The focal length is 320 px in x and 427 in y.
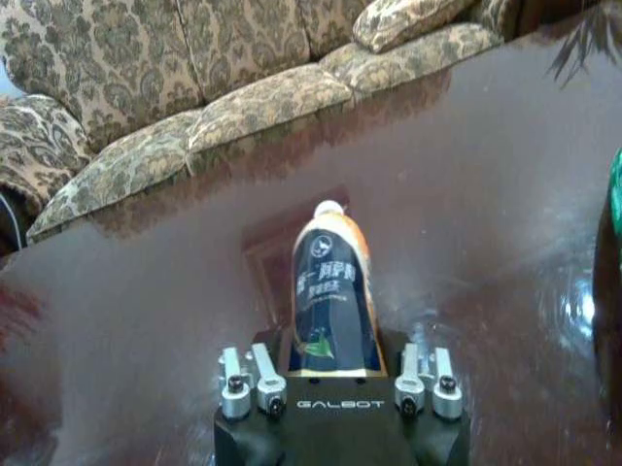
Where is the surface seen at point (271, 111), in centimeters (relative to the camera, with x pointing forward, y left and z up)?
(104.6, 14.0, 31.8)

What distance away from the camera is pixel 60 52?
1.352 m

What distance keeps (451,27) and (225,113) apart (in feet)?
2.791

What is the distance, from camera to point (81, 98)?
1394 millimetres

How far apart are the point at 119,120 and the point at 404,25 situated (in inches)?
49.86

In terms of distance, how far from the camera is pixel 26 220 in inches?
40.00

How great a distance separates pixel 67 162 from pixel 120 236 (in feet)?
3.268

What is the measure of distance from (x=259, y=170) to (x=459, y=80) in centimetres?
41.4

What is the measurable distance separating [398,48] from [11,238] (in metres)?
1.383

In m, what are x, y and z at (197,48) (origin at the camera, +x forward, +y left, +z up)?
(1.440, 0.532, 0.657)

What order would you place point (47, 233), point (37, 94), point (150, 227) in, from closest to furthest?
1. point (150, 227)
2. point (47, 233)
3. point (37, 94)

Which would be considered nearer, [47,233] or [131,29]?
[47,233]

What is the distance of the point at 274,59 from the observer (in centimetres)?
149.0

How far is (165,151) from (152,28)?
2.008 feet

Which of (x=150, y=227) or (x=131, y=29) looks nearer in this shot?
(x=150, y=227)

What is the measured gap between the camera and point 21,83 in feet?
4.455

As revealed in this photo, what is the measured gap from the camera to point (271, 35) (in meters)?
1.469

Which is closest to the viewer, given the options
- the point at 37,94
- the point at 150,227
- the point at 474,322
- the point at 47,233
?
the point at 474,322

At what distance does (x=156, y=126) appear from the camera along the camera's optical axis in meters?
1.375

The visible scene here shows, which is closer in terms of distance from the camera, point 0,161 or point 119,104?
point 0,161

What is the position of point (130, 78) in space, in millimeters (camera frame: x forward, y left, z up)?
(1412, 824, 543)

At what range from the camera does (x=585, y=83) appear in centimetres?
47.1

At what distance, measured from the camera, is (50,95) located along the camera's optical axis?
4.519ft
